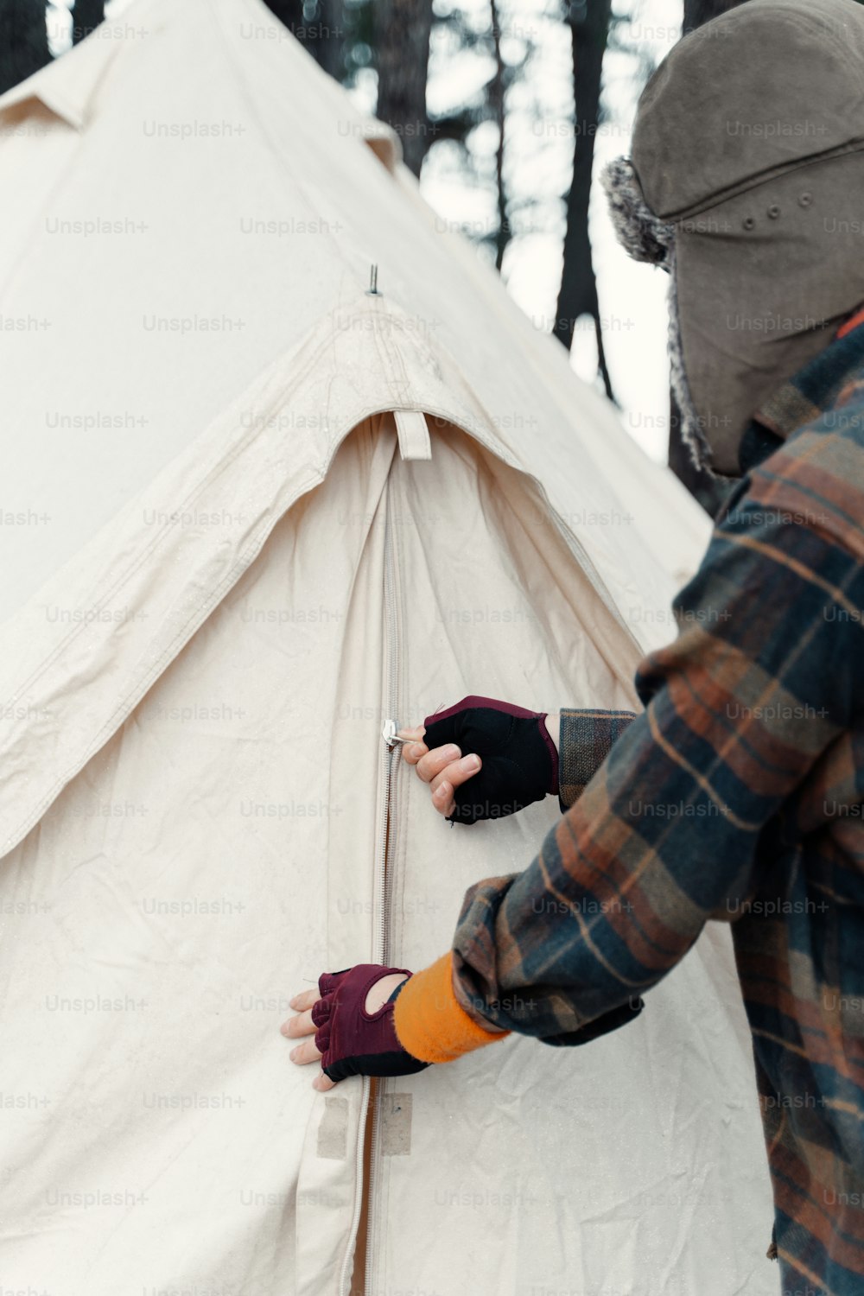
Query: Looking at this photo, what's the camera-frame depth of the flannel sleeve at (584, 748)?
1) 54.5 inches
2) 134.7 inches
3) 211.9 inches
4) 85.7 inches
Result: 1
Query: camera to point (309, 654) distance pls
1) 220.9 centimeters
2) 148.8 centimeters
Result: 2
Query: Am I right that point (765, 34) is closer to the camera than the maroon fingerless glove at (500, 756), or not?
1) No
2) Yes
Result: 2
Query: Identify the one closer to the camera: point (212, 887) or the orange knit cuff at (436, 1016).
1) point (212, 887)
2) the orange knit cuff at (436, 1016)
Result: 2
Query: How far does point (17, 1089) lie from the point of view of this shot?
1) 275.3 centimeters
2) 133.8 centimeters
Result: 2
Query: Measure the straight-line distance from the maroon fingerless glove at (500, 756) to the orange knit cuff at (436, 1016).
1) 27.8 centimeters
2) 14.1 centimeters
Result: 1
